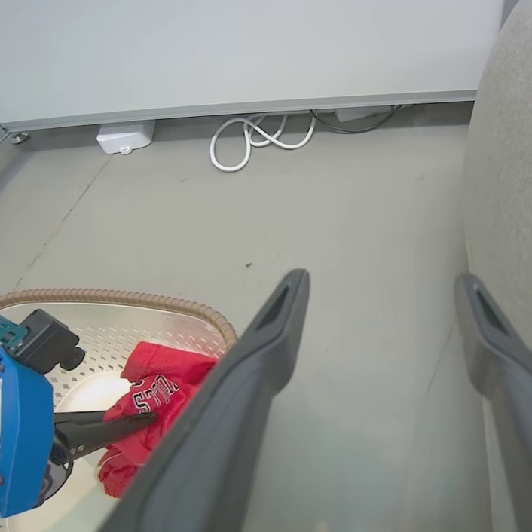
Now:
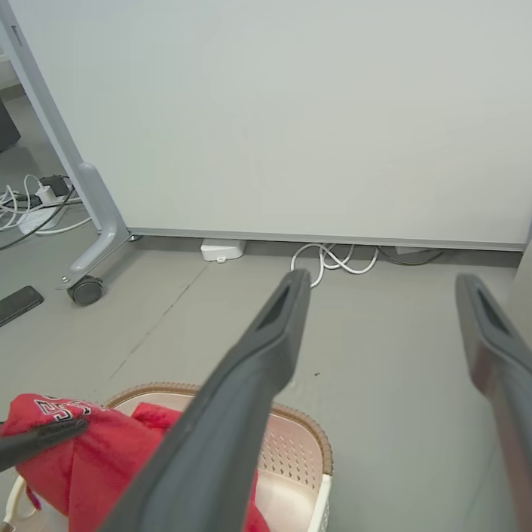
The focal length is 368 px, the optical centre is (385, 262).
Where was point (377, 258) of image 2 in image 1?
[314, 128]
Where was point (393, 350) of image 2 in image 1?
[338, 229]
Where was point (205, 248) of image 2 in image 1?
[102, 138]
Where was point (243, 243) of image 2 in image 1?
[149, 127]
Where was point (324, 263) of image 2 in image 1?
[251, 140]
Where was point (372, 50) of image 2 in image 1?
out of view
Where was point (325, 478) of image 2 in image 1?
hidden
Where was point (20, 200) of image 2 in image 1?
out of view
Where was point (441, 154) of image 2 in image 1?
out of view
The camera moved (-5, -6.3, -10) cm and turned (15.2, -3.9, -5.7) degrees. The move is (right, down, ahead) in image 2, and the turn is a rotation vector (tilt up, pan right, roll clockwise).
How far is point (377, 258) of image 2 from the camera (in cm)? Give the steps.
In image 1: (314, 128)
Lens distortion: small
Without the rotation = (314, 128) rotated by (-15.2, 3.9, 5.7) degrees = (351, 227)
Parallax in y = 227 - 258 = -31 px
Pixels from centre = 227 - 262 = -35 px
Depth = (focal length * move down - pixels from centre * move ahead) / parallax = (368 * (-6.3) - (-35) * (-10)) / (-31) = (-2318.4 - 350) / (-31) = -2668.4 / (-31) = 86.1 cm
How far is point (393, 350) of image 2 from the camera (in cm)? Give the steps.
In image 1: (338, 229)
Lens distortion: small
Without the rotation = (338, 229) rotated by (-15.2, 3.9, 5.7) degrees = (362, 324)
Parallax in x = 362 - 393 = -31 px
Pixels from centre = 362 - 385 = -23 px
Depth = (focal length * move right - pixels from centre * move ahead) / parallax = (368 * (-5) - (-23) * (-10)) / (-31) = (-1840 - 230) / (-31) = -2070 / (-31) = 66.8 cm
